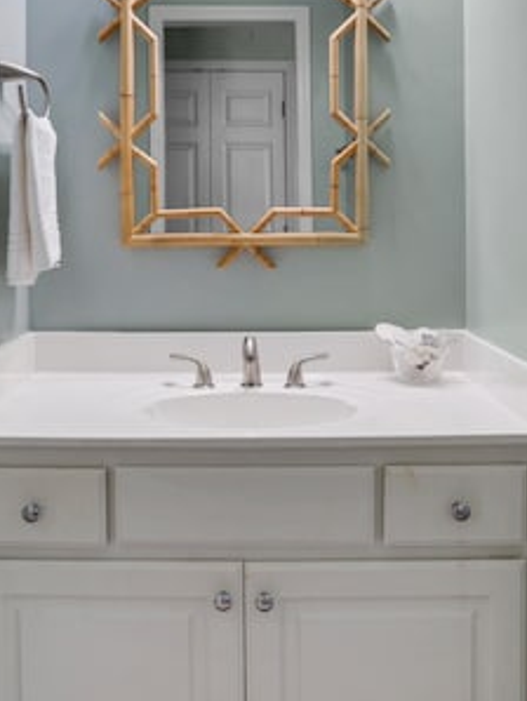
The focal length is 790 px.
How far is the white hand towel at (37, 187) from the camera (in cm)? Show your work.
Endpoints: (35, 112), (28, 286)
Physical span ≈ 36.0 cm
Span in the image = sqrt((35 - 28)^2 + (286 - 112)^2) = 174 px
Depth = focal length * physical span / span in the image = 790 * 36.0 / 174 = 163.4 cm
